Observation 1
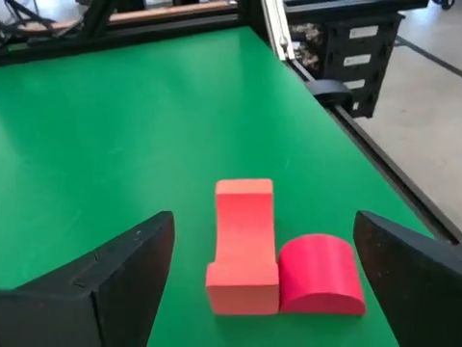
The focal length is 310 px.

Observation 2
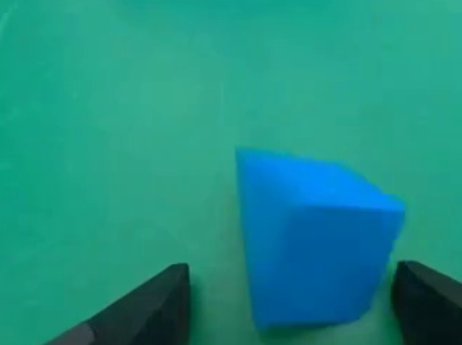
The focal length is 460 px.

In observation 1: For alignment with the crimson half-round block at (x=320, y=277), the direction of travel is right.
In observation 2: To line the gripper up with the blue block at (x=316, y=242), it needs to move 0.4 cm right.
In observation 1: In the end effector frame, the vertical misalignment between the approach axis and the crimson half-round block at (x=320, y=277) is 3.0 cm down.
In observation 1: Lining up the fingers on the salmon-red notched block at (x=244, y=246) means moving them 0.6 cm left and 2.4 cm down.
